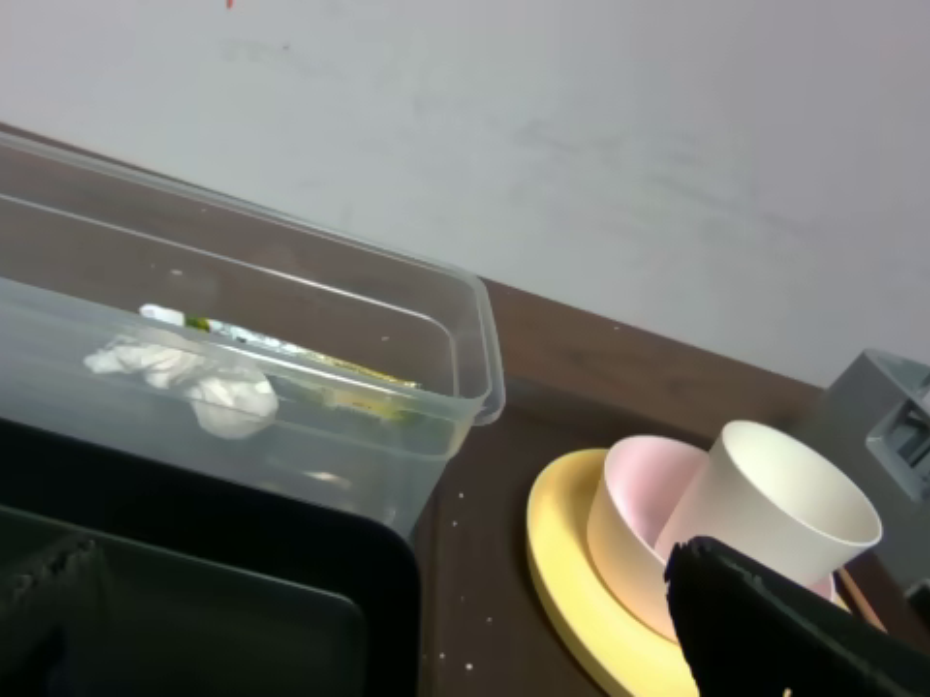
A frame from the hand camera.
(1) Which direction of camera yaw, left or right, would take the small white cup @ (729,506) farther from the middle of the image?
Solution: Left
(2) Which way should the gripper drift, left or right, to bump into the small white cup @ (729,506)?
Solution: Right
